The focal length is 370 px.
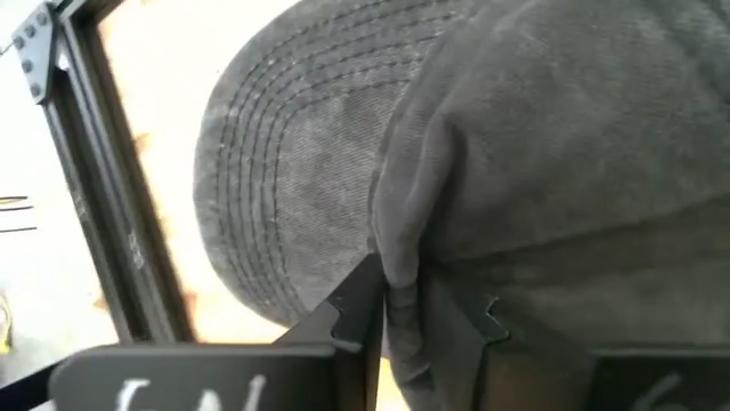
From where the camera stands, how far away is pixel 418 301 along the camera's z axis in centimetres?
9.8

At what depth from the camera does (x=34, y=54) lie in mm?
304

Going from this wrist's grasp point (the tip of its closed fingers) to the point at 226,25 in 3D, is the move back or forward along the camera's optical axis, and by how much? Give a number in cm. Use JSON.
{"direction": "forward", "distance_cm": 13.1}

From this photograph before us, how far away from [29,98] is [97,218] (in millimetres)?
137

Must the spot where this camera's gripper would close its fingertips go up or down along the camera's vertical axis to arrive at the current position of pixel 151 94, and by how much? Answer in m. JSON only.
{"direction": "up", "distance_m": 0.108}

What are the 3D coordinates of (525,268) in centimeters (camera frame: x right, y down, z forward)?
(4.5, 1.7, 10.6)

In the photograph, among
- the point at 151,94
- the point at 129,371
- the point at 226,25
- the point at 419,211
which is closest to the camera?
the point at 129,371

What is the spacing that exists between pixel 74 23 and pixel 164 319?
0.24 m

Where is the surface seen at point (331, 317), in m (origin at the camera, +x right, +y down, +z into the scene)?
(-0.007, 0.020, 0.068)

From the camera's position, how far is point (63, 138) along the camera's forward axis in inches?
12.22

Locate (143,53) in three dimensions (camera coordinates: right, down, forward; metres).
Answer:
(-0.171, -0.119, 0.278)

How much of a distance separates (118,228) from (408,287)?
11.84 inches

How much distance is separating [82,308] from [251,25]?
0.33 meters

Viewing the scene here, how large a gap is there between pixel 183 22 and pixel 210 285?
192 mm

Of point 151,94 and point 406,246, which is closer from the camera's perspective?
point 406,246

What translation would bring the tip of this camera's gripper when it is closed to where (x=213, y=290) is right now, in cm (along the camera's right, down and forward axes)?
(-12.8, 4.3, 17.2)

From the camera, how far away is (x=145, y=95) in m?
0.28

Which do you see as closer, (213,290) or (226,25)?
(226,25)

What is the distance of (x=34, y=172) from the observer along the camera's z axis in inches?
14.10

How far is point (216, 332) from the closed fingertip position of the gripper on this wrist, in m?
0.23

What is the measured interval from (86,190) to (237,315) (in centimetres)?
17.5

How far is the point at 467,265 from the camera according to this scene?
10.7cm

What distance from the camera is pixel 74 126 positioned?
1.026 feet

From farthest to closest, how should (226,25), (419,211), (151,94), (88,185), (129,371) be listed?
(88,185), (151,94), (226,25), (419,211), (129,371)

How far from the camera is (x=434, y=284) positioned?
85 millimetres

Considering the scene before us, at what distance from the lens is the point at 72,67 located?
29.0 centimetres

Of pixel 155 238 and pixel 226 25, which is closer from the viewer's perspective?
pixel 226 25
